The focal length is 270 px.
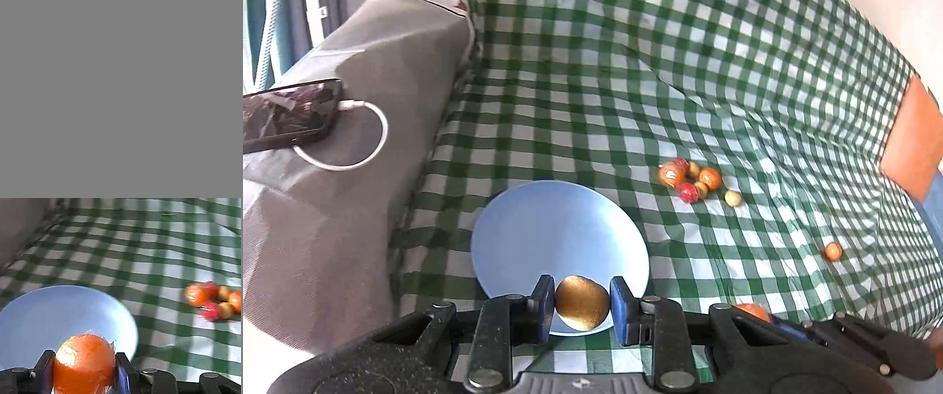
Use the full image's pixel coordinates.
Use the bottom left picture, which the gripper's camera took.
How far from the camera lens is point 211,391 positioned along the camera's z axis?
0.083 metres

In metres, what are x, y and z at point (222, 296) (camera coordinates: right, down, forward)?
(0.178, 0.001, 0.457)

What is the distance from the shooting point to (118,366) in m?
0.119

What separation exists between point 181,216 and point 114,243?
184mm

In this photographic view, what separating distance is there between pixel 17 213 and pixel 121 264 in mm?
229

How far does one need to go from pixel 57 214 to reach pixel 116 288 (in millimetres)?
300

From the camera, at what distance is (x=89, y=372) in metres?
0.118

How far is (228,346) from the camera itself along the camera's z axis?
15.14 inches

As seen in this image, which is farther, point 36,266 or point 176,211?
point 176,211

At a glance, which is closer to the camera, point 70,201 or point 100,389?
point 100,389

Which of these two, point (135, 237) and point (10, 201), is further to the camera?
point (135, 237)

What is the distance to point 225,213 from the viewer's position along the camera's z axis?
0.630 m

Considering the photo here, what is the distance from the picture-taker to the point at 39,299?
0.410 m

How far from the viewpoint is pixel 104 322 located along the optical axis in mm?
400

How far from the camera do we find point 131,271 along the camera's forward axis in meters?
0.516

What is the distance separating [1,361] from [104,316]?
16.2cm

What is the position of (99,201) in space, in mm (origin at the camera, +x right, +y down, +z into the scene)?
(-52, -245, 687)
